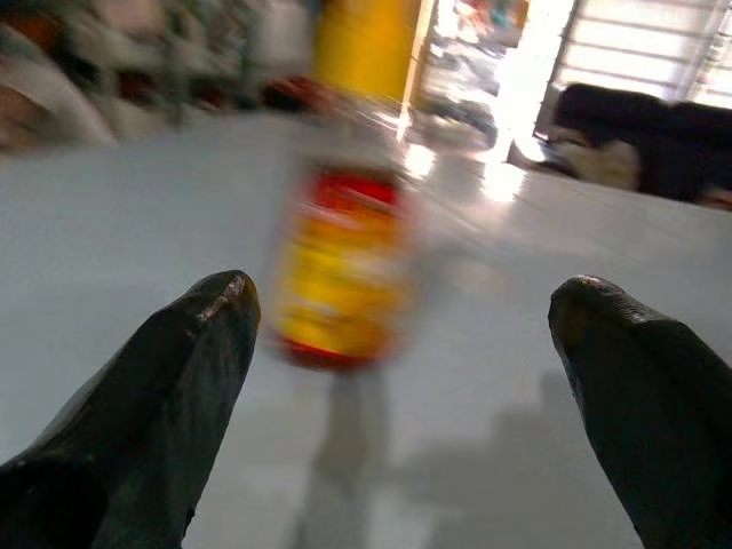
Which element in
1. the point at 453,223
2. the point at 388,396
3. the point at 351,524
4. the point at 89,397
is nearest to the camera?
the point at 89,397

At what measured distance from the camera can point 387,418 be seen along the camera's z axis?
0.193 metres

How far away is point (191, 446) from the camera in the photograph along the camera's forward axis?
7.0 centimetres

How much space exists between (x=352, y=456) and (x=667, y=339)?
0.424ft

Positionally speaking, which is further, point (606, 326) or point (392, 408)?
point (392, 408)

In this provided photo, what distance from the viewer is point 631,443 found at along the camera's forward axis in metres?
0.075

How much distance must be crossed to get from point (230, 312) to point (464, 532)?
0.114 metres

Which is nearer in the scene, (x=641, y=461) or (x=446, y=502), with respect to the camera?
(x=641, y=461)

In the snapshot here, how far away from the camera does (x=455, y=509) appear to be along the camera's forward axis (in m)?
0.156

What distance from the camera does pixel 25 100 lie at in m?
0.861

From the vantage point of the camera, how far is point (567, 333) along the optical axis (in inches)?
3.79

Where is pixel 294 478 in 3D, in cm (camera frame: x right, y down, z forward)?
(-2.5, 7.3, 16.1)

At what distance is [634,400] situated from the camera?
0.074 m

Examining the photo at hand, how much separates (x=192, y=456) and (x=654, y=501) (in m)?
0.071

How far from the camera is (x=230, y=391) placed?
0.289 feet

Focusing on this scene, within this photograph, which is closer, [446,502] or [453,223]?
[446,502]

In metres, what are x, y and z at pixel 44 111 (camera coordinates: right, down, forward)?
(-0.619, -0.303, 0.885)

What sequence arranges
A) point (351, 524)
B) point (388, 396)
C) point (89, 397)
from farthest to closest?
point (388, 396), point (351, 524), point (89, 397)

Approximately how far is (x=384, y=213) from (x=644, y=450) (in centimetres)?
13.5

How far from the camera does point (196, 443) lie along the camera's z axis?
2.82 inches

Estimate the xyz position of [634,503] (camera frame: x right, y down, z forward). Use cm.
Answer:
(4.3, 3.8, 7.4)

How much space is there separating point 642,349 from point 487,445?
123 mm

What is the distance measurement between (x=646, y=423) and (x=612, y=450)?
1.2cm
